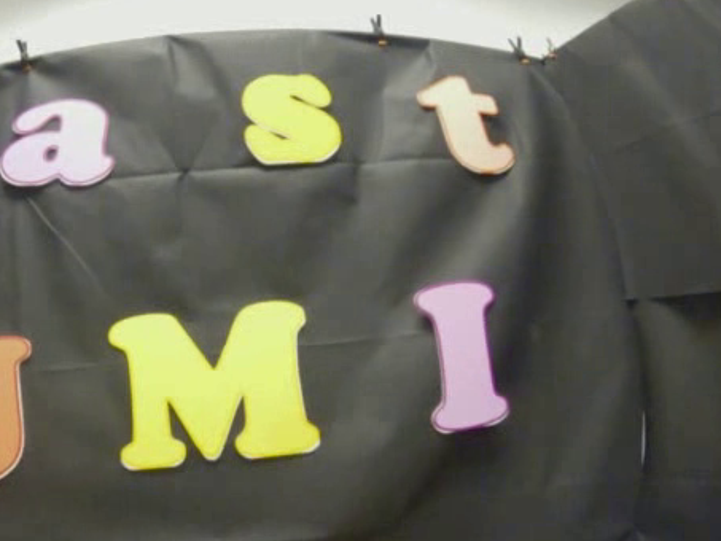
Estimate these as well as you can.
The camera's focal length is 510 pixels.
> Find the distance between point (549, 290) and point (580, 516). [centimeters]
Roughly 56.7 centimeters.
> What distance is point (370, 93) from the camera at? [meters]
Roughly 1.159 meters.
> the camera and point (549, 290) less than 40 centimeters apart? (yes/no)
No.
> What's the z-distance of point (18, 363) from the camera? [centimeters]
Roughly 73.4 centimeters.
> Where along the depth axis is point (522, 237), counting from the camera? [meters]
Roughly 1.089 meters.
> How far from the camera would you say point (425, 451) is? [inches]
Roughly 35.0 inches.
